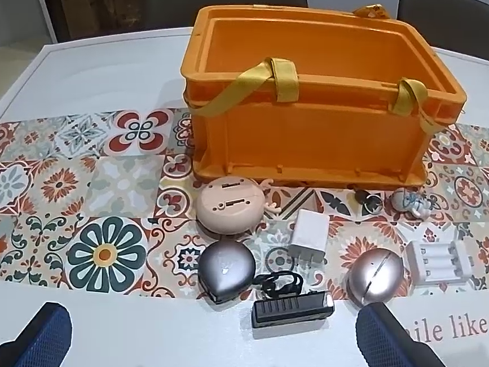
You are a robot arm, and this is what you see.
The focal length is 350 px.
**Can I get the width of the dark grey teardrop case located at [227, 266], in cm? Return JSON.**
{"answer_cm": 5.6}

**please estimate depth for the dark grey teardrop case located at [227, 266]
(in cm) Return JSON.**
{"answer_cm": 31.5}

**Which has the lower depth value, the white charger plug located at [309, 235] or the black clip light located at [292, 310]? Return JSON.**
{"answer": "black clip light"}

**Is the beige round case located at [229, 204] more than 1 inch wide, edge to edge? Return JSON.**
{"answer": true}

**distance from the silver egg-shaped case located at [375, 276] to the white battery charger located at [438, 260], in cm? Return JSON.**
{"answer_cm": 10.0}

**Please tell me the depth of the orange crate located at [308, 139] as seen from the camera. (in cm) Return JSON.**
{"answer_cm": 35.1}

